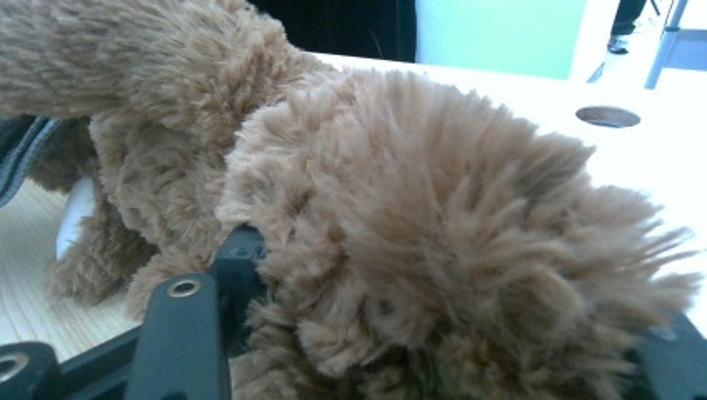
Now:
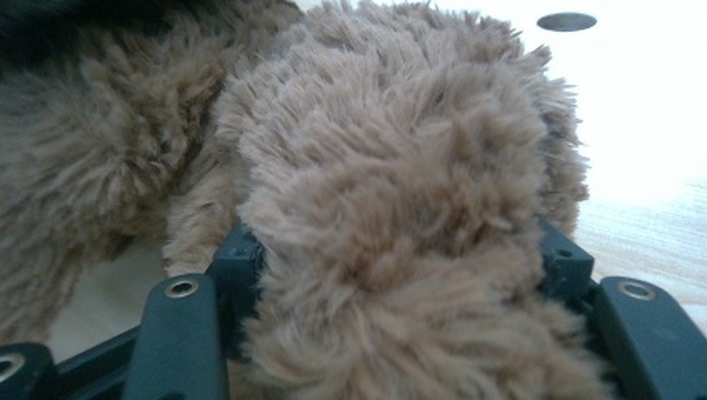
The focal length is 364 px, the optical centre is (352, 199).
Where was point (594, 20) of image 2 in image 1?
[638, 119]
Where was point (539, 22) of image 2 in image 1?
[578, 112]
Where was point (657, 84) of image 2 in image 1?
[704, 201]
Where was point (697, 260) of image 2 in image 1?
out of view
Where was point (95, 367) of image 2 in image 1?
on the gripper
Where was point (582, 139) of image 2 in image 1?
hidden
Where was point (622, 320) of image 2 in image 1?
on the gripper
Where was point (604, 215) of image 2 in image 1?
hidden
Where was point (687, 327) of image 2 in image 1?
on the gripper
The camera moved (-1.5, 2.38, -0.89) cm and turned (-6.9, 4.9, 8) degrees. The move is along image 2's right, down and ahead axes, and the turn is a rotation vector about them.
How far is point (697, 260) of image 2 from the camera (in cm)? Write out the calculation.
In image 1: out of view, so can't triangulate
Depth ≈ 14.9 cm
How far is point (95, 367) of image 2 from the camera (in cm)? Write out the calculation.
In image 1: it moves with the camera, so can't triangulate
Depth ≈ 6.1 cm
